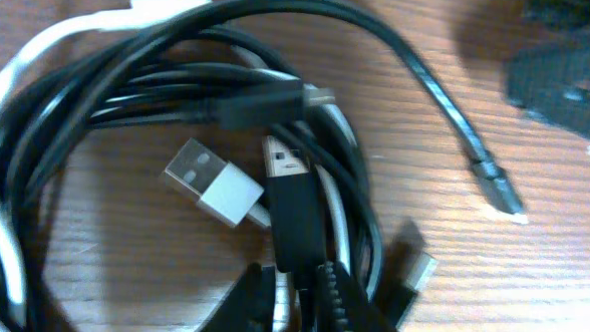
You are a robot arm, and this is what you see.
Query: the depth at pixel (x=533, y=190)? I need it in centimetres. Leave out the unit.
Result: 12.4
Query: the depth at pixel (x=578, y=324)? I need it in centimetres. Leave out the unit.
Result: 13.7
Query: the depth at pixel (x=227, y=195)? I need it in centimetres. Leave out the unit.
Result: 9.3
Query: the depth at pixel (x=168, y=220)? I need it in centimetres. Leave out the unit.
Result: 9.6
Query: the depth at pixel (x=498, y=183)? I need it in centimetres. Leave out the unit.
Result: 11.2
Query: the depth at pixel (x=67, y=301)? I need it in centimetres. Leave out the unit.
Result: 9.3
